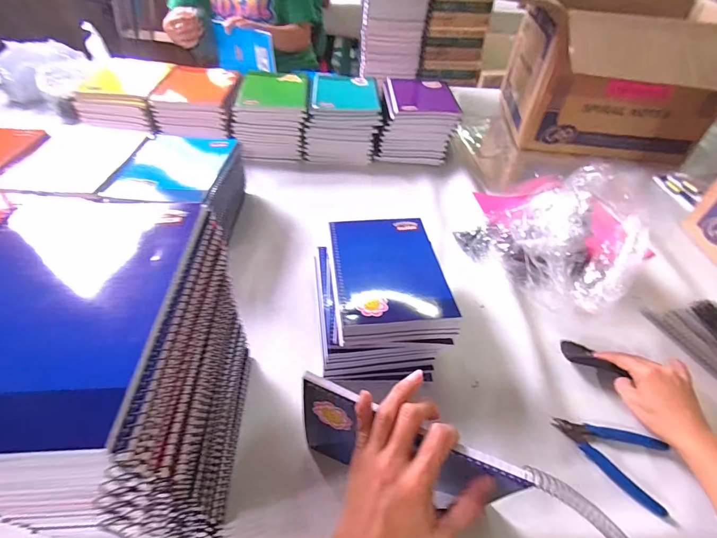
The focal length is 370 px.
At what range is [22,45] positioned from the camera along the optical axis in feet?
3.14

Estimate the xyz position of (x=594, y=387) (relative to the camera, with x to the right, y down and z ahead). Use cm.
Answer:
(30.9, 15.5, 48.6)

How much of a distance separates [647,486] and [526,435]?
4.96 inches

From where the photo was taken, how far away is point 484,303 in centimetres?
58.2

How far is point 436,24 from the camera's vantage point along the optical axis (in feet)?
5.11

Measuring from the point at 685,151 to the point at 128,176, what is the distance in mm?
1144

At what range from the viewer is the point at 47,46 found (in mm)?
1013

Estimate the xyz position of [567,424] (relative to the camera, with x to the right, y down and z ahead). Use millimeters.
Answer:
(248, 184, 440)

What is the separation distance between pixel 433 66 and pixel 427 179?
1.19 m

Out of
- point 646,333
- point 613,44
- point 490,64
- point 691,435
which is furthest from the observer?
point 490,64

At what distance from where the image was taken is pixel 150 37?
144.5 cm

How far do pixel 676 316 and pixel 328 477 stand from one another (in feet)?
1.85

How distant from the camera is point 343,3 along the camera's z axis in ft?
6.38

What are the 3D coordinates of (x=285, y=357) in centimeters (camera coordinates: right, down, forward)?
(-10.1, 12.1, 50.9)

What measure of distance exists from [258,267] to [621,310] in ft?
1.89

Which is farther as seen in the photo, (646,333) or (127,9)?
(127,9)

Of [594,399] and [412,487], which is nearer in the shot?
[412,487]

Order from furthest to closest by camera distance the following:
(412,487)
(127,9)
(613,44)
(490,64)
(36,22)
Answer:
(490,64)
(36,22)
(127,9)
(613,44)
(412,487)

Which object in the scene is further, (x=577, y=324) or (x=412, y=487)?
(x=577, y=324)

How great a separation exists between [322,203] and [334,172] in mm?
132

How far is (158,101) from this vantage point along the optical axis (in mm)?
807

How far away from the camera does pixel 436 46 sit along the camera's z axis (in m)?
1.69

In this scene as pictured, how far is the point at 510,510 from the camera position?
374mm
